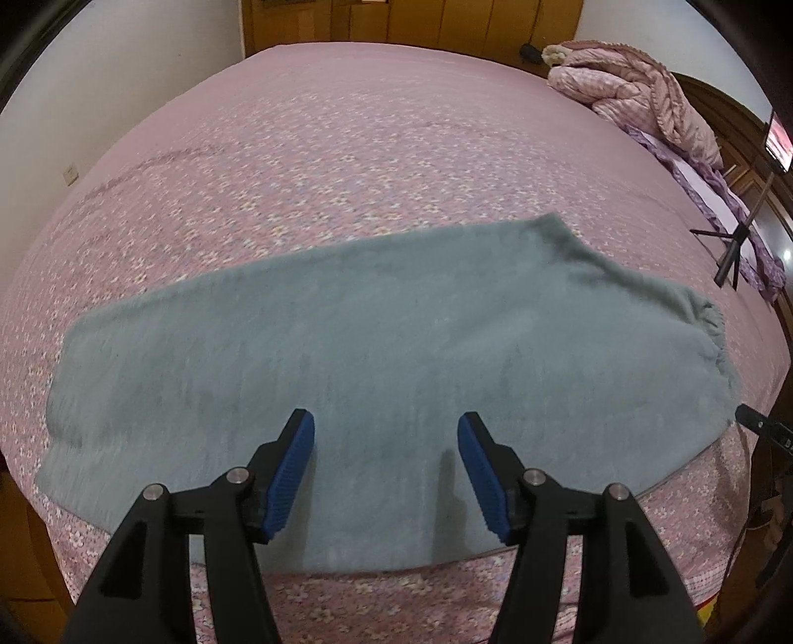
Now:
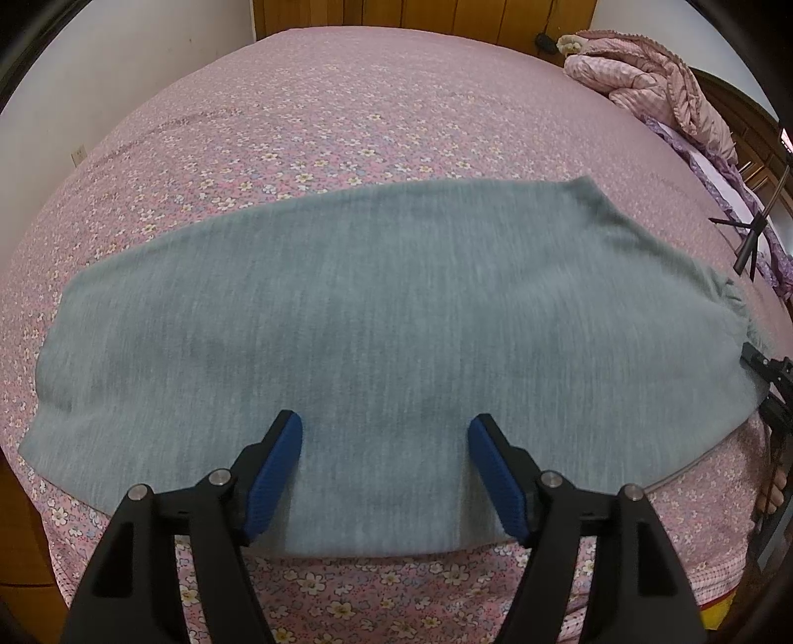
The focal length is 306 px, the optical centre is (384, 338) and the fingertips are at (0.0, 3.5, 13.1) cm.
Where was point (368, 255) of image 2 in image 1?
[335, 315]
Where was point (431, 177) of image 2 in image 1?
[399, 225]
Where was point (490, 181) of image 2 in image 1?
[454, 227]
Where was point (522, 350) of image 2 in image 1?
[472, 396]
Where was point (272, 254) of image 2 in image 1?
[252, 314]
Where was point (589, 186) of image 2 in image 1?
[555, 223]
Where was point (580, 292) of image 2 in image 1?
[535, 335]
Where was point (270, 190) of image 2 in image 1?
[249, 244]
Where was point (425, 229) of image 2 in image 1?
[387, 285]
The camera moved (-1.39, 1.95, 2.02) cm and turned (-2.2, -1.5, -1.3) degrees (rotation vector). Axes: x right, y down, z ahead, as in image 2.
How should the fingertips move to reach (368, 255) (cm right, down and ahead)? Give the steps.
In image 1: (335, 315)
Lens distortion: small
Corrected for the turn = (335, 315) rotated by (2.2, 1.5, 1.3) degrees = (344, 302)
Disparity in y = 302 − 255 = 47 px
Pixels from centre = 302 − 338 = -36 px
Depth = (focal length × move down − pixels from centre × move ahead) ÷ disparity = (306 × 1.95 − (-36) × 2.02) ÷ 47 = (596.7 − (-72.72)) ÷ 47 = 669.42 ÷ 47 = 14.2 cm
Right of the camera = (x − centre x) × depth ÷ focal length = (368 − 384) × 14.2 ÷ 306 = -0.7 cm
Down from the camera = (y − centre y) × depth ÷ focal length = (255 − 338) × 14.2 ÷ 306 = -3.9 cm
From the fingertips = (right, down, depth) − fingertips = (-0.7, -3.9, 14.2) − (0.0, 3.5, 13.1) = (-0.7, -7.4, 1.1) cm
Between the fingers? no
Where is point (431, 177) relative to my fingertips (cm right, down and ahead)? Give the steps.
In image 1: (399, 225)
Lens distortion: too large to triangulate
Depth ≈ 17.7 cm
Right of the camera ≈ 3.1 cm
Down from the camera ≈ -10.5 cm
From the fingertips = (right, down, depth) − fingertips = (3.1, -10.5, 17.7) − (0.0, 3.5, 13.1) = (3.1, -14.0, 4.6) cm
Between the fingers? no
